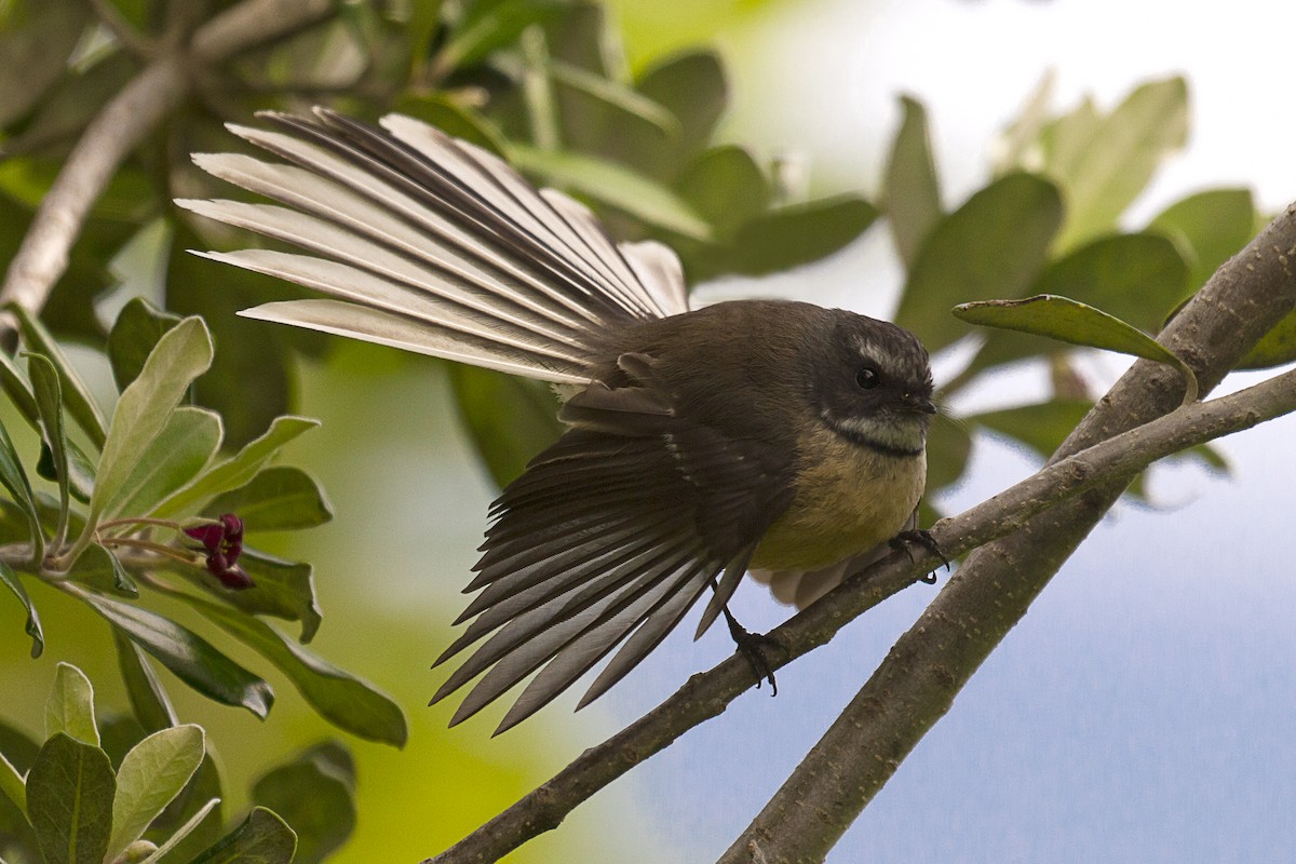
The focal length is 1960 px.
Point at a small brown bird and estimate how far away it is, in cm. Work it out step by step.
Pixel: (626, 374)
Edges: (232, 130), (838, 570)
Apparent size = sqrt((838 - 232)^2 + (570 - 130)^2) = 749 px
Real size: about 12.2 cm
Distance = focal length * real size / apparent size = 1960 * 12.2 / 749 = 31.9 cm
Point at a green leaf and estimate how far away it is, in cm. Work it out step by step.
Pixel: (1076, 328)
Edges: (957, 307), (1195, 377)
Apparent size = sqrt((1195 - 957)^2 + (377 - 307)^2) = 248 px
Real size: about 3.4 cm
Distance = focal length * real size / apparent size = 1960 * 3.4 / 248 = 26.9 cm
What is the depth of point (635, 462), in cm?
30.7
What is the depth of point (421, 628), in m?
0.453
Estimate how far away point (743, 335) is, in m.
0.343
